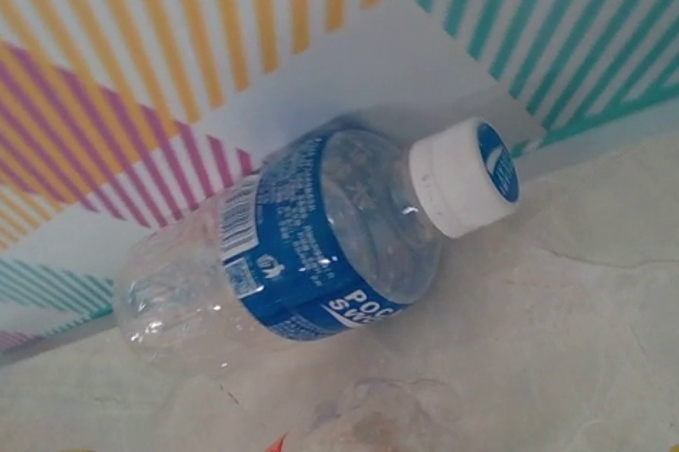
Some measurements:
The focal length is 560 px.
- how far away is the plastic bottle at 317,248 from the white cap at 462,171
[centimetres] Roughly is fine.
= 5
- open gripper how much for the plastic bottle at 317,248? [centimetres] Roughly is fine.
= 6
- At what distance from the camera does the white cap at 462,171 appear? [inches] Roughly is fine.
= 6
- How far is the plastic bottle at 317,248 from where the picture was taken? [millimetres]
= 160
